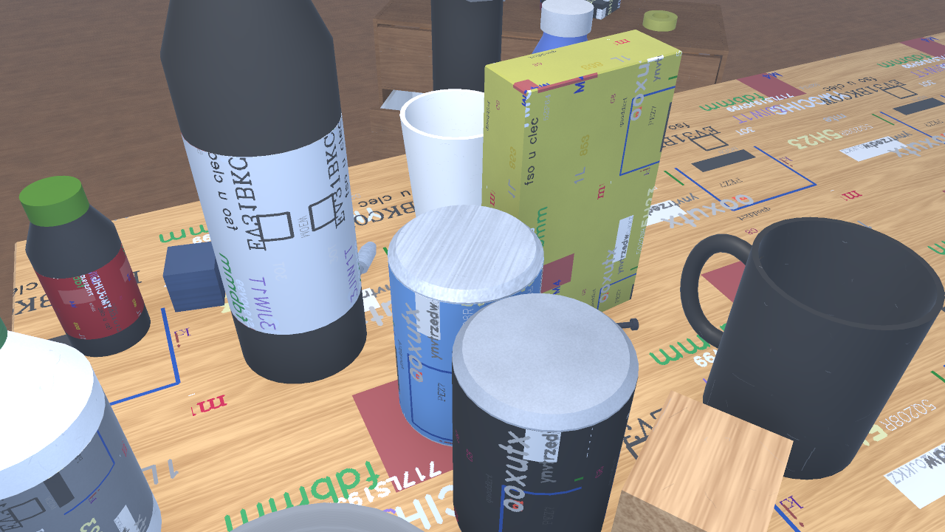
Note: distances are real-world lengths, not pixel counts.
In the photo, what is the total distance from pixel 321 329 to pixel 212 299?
10.8cm

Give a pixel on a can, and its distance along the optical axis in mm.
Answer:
(538, 414), 250 mm

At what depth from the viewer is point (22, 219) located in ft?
6.53

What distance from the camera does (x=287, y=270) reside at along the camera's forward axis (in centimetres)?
35.1

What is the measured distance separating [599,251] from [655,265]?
0.10m

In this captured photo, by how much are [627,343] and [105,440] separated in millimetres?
212

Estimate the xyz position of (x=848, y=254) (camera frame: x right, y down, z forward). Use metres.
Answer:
(0.194, -0.006, 0.358)

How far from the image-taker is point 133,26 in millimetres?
3180

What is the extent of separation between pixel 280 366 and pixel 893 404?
1.149 ft

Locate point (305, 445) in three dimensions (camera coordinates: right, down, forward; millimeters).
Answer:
(-89, 96, 370)

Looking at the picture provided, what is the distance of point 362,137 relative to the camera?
239.4 cm

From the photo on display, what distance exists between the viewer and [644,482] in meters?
0.30

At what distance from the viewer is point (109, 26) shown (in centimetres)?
317.6

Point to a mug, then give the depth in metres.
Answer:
[808,349], 0.308 metres

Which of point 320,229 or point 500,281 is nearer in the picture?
point 500,281

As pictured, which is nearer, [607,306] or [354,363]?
[354,363]

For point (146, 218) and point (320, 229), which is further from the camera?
point (146, 218)

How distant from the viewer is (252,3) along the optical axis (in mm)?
281

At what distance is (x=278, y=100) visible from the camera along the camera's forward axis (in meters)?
0.30
